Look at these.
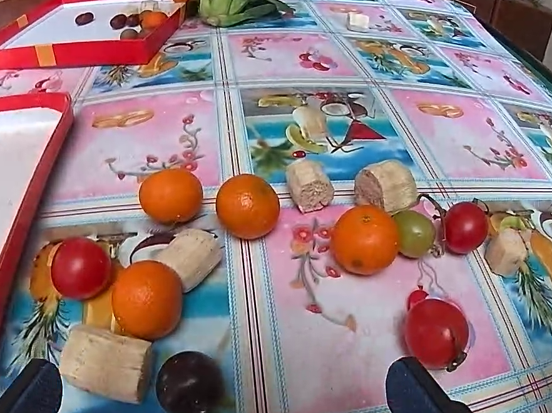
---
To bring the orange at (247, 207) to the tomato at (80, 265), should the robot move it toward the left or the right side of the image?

Left.

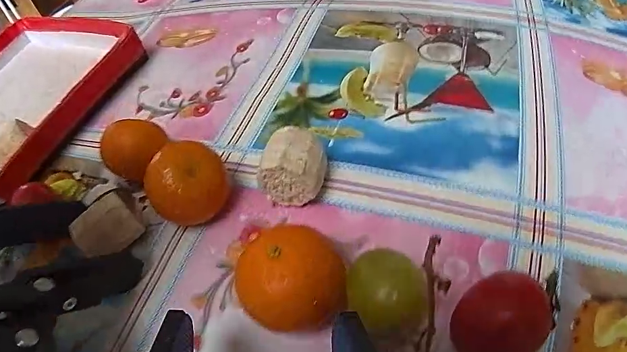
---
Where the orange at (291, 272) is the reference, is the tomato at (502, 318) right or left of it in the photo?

Right.

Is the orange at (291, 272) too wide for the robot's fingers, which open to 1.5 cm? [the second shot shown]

Yes.

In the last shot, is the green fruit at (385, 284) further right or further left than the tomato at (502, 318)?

Left.

